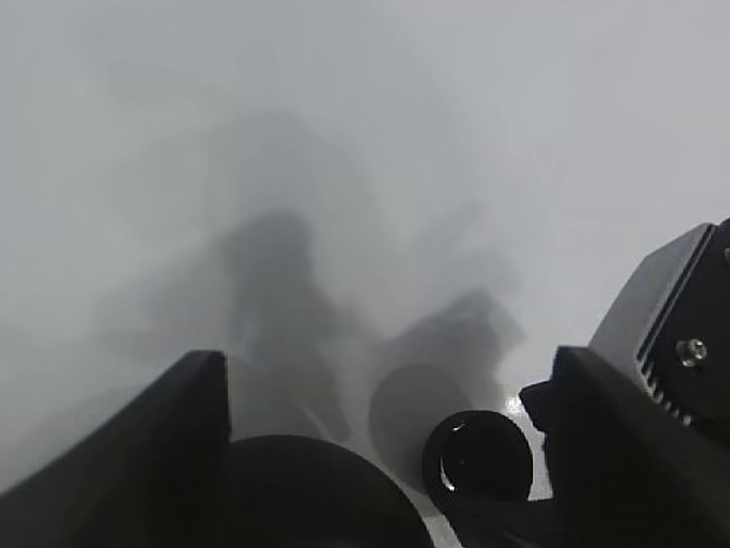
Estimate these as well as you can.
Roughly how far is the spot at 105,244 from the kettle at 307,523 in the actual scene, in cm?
About 15.5 cm.
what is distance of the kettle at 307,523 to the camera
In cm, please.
About 26.1 cm.
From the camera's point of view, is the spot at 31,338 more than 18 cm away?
Yes.
